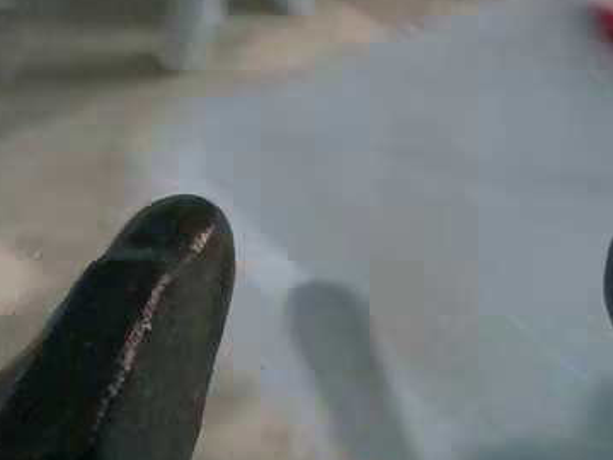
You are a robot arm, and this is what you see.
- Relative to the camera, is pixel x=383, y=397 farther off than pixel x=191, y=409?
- yes
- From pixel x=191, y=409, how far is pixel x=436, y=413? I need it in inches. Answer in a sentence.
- distance from pixel x=191, y=409 to pixel x=436, y=413 is roughly 2.6 in
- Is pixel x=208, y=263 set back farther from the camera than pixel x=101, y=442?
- yes
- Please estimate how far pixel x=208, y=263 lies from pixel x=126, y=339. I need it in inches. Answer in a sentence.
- A string stretched from pixel x=208, y=263 to pixel x=126, y=339 would measure 0.9 in.
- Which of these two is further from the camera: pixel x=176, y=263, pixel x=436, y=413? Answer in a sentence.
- Between pixel x=176, y=263 and pixel x=436, y=413, the one lying at greater depth is pixel x=436, y=413.
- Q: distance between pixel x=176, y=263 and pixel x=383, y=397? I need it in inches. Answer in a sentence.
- Going straight from pixel x=176, y=263 to pixel x=383, y=397 covers 2.8 in.
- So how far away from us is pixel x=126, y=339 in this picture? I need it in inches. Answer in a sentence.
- Seen from the camera, pixel x=126, y=339 lies at a depth of 2.7 in.
